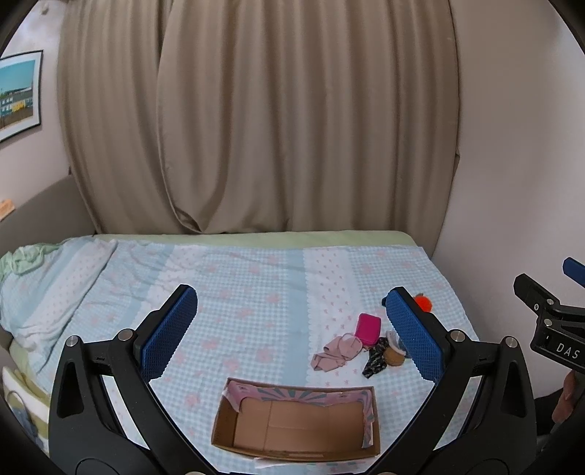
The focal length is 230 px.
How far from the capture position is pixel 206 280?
806 mm

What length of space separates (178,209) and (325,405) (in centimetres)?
105.5

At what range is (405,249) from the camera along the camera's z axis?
37.91 inches

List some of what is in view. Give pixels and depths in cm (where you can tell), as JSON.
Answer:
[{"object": "rumpled blanket", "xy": [36, 278]}, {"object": "blue checked cover", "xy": [255, 285], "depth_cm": 79.2}, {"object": "beige curtain", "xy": [293, 128], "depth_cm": 94.3}]

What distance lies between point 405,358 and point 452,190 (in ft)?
2.561

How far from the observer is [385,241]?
3.360ft

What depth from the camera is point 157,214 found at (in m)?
1.094

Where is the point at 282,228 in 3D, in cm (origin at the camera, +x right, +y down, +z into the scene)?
(-5.1, 1.9, 114.2)

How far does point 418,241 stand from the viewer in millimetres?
1059

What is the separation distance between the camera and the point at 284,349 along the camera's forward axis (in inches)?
22.36

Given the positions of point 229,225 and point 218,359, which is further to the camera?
point 229,225

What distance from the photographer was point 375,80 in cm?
80.4

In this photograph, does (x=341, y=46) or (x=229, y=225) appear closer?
(x=341, y=46)

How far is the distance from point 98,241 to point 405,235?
1759 mm

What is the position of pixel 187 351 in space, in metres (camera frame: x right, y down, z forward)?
(-0.310, 0.372, 0.533)

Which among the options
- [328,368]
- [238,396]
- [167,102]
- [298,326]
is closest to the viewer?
[238,396]

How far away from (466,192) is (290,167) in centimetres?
82.0

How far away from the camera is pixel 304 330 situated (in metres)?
0.625
